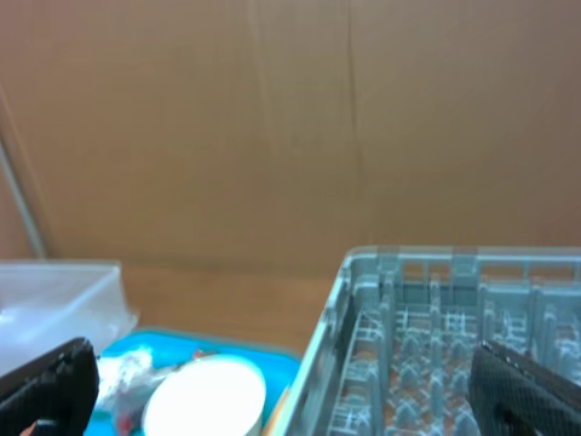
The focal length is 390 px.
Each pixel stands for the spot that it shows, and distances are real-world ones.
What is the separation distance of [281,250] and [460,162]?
33.3 cm

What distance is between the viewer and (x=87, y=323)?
529 millimetres

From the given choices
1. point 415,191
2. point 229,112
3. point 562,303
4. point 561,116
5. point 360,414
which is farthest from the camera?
point 229,112

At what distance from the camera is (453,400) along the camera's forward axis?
0.402 metres

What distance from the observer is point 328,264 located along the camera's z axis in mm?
697

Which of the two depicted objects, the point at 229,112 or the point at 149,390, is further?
the point at 229,112

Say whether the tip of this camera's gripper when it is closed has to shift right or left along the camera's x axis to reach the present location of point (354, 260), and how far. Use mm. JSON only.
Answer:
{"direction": "right", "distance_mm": 88}

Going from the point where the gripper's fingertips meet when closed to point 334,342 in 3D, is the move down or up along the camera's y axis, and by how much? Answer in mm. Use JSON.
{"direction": "down", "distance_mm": 102}

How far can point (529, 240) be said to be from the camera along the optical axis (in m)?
0.569

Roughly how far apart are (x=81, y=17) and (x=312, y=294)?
64.8 centimetres

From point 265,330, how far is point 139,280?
13.82 inches

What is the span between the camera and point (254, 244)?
738 mm

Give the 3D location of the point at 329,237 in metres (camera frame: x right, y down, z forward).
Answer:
(0.067, 0.034, 0.680)

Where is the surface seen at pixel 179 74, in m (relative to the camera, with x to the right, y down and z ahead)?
(-0.191, -0.248, 0.671)

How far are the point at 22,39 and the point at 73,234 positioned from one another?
0.423 m

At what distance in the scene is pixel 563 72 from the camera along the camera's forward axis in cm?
48.9

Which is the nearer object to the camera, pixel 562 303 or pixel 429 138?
pixel 562 303

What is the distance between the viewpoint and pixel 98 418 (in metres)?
0.450

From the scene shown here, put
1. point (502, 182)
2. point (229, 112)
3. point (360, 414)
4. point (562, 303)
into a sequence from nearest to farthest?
point (360, 414) < point (562, 303) < point (502, 182) < point (229, 112)

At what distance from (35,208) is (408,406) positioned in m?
0.935

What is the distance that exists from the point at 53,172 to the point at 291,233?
0.570m

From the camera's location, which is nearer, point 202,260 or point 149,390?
point 149,390

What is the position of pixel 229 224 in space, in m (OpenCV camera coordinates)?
(-0.116, 0.013, 0.743)

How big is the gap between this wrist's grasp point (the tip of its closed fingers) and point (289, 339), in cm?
47.1

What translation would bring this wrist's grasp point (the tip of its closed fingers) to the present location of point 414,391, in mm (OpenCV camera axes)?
(133, 149, 322)

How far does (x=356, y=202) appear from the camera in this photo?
64.1 centimetres

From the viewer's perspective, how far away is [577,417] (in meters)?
0.063
